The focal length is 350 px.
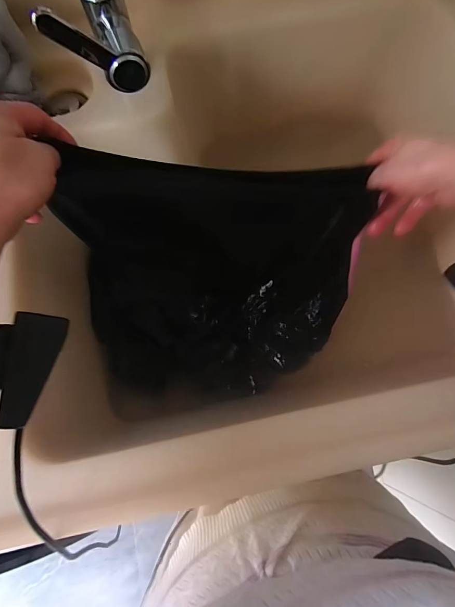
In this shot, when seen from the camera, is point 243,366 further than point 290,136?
No

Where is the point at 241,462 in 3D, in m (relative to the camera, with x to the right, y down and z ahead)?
(0.013, 0.150, 0.327)

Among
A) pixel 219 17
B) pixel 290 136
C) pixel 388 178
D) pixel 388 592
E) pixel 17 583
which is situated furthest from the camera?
pixel 17 583

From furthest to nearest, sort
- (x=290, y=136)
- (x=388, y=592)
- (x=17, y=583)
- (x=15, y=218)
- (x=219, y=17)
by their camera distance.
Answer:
(x=17, y=583) → (x=290, y=136) → (x=219, y=17) → (x=15, y=218) → (x=388, y=592)

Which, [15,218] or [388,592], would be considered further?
[15,218]

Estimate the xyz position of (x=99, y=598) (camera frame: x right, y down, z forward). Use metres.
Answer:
(-0.367, 0.850, 1.000)

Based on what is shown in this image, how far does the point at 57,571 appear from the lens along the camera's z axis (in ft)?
3.376

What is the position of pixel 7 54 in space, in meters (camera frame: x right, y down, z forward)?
(-0.237, -0.268, 0.388)

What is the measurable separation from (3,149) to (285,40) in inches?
16.67

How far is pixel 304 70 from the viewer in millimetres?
496

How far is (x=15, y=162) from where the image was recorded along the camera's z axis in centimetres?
21.6

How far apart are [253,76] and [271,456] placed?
1.605 ft

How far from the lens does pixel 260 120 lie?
539 mm

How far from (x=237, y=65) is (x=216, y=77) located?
3.2cm

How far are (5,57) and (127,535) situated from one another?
1195 millimetres

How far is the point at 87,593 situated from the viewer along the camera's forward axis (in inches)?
39.16

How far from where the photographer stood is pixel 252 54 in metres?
0.474

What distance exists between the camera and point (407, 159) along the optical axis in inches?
11.38

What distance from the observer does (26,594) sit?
1.018 meters

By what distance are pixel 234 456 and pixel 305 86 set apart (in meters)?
0.502

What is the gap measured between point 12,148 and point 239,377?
0.352m

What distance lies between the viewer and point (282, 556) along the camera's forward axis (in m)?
0.286
